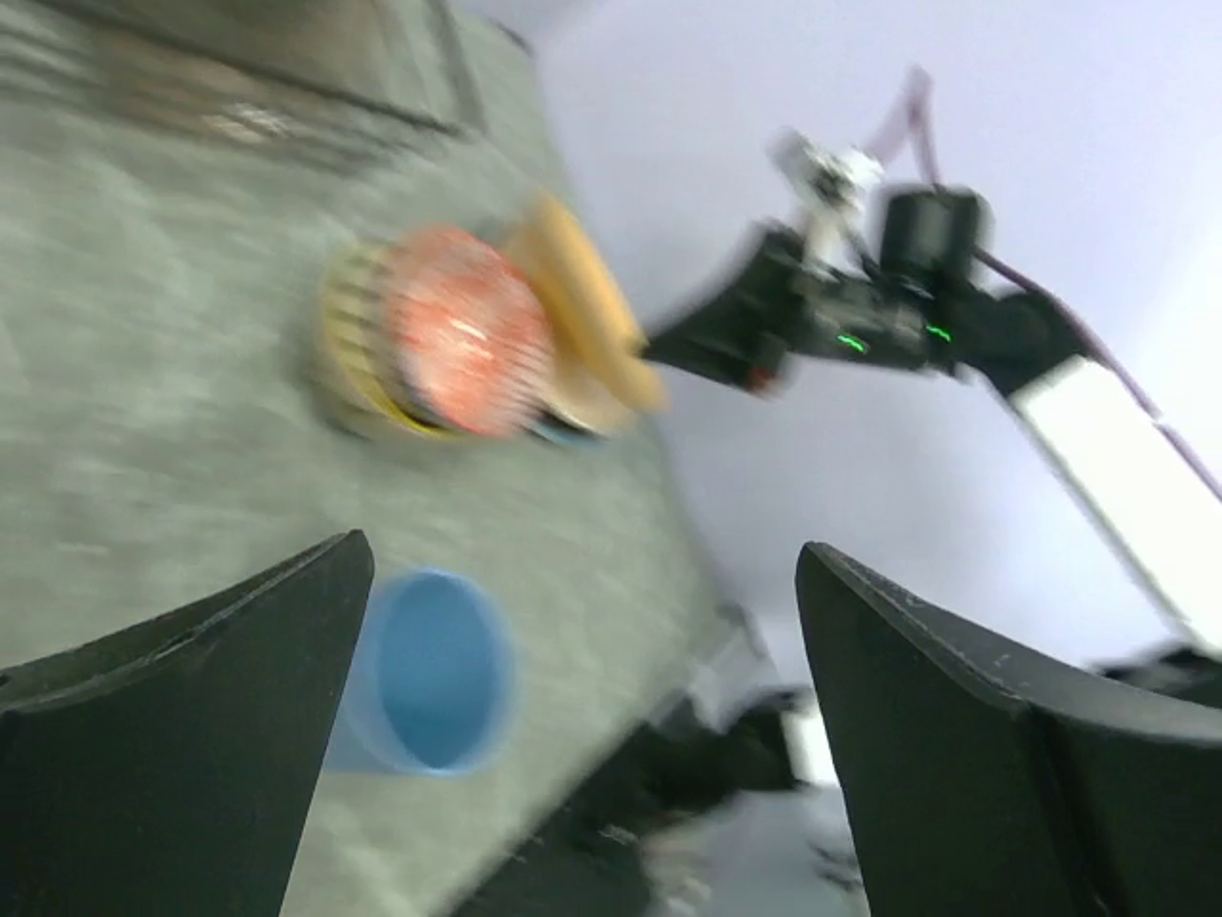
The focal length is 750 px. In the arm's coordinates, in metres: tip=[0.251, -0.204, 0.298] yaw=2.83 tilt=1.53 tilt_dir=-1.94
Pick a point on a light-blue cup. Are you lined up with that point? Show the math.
Light-blue cup: pixel (436, 671)
Going straight down, the gripper lands at: (4, 750)
Offset right in the picture ≈ 0.138 m
Offset up in the picture ≈ 0.056 m
Picture right, in the arm's axes = (cos(yaw), sin(yaw)) = (cos(2.83), sin(2.83)) = (-0.952, 0.307)
Picture up, in the arm's axes = (-sin(yaw), cos(yaw)) = (-0.307, -0.952)
Move = offset right × picture right + offset up × picture up = 0.138 × (-0.952, 0.307) + 0.056 × (-0.307, -0.952) = (-0.149, -0.011) m
Goal = tip + move = (0.251, -0.204) + (-0.149, -0.011) = (0.102, -0.215) m
Distance to move = √((-0.149)² + (-0.011)²) = 0.149 m
Lined up (within 0.02 m)? 0.149 ≥ 0.02, so no
